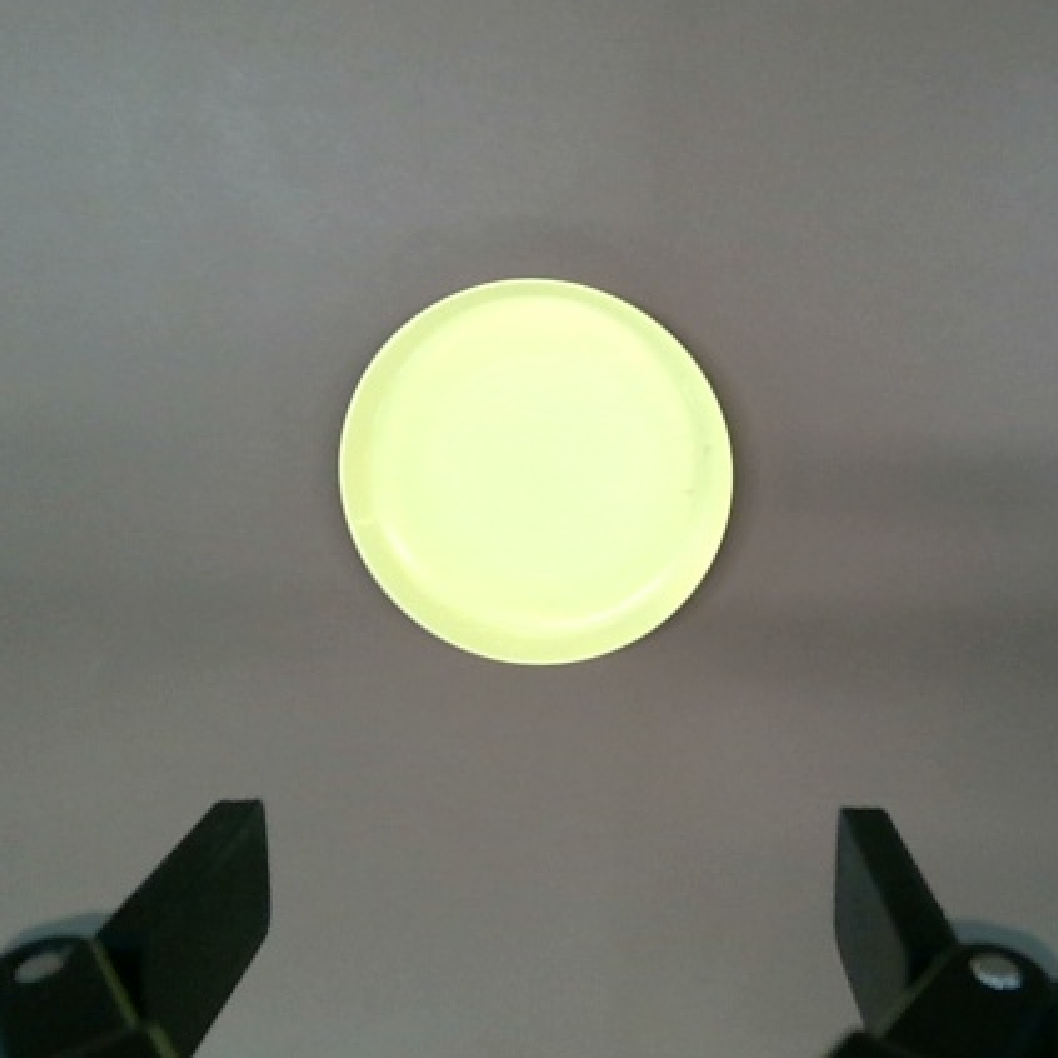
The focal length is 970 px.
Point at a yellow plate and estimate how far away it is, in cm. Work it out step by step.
Position in the image: (534, 461)
Opposite edges: (341, 472), (731, 472)
Size in pixels = 731 - 341 = 390 px
Real size ≈ 18.7 cm
Depth = focal length · real size / size in pixels = 970 · 18.7 / 390 = 46.5 cm
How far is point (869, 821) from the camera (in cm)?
13.9
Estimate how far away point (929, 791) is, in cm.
49.3
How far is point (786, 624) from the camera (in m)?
0.482
